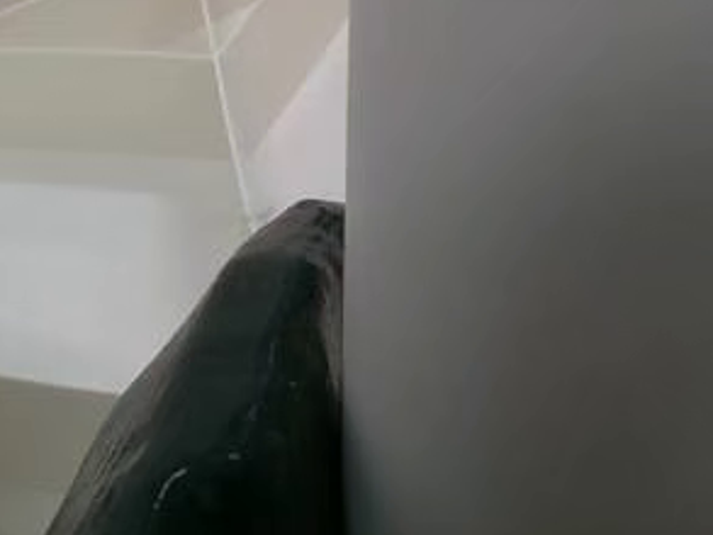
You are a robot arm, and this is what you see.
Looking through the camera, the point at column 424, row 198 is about 2 in away.
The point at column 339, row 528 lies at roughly 3 in from the camera.
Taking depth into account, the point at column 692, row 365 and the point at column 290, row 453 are 1 in apart.
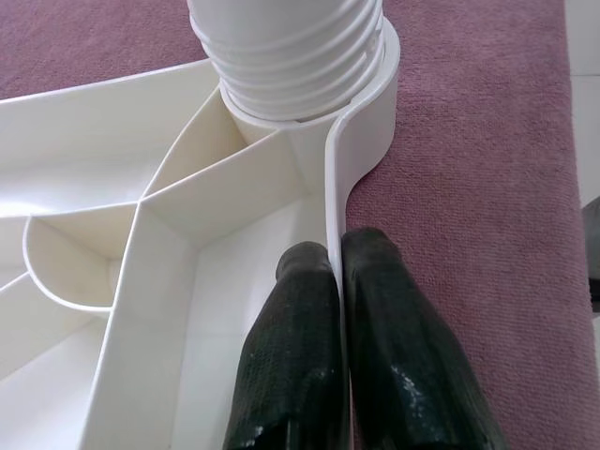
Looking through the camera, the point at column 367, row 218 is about 5 in away.
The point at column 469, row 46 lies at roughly 6 in from the camera.
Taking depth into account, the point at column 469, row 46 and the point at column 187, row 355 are 6 in apart.
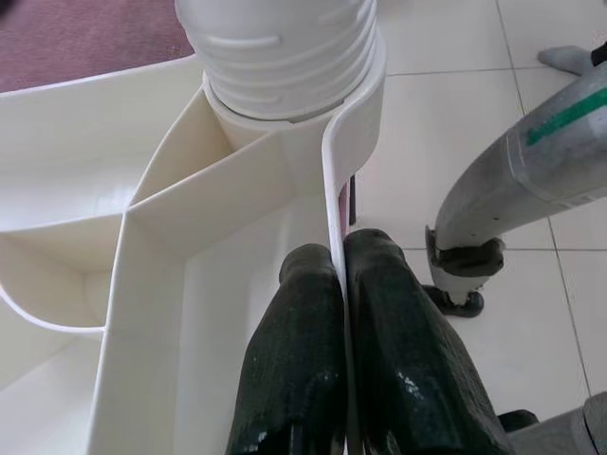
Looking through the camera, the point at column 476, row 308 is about 31 in away.
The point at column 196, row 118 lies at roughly 6 in from the camera.
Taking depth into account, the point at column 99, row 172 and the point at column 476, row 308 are 30 in apart.
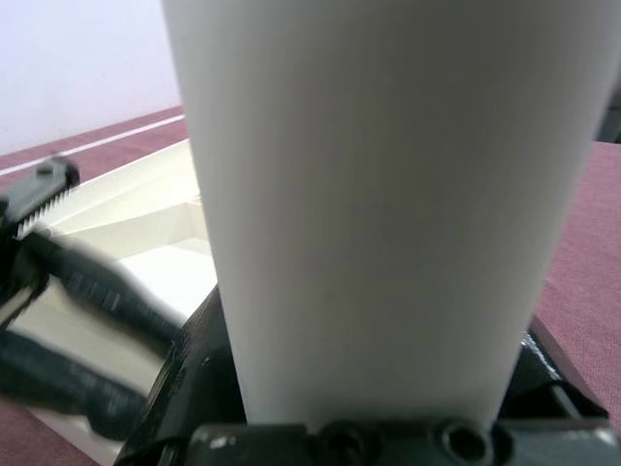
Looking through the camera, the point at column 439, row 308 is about 2 in away.
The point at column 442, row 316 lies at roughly 2 in from the camera.
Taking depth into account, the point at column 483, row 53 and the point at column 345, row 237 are 1 in apart.
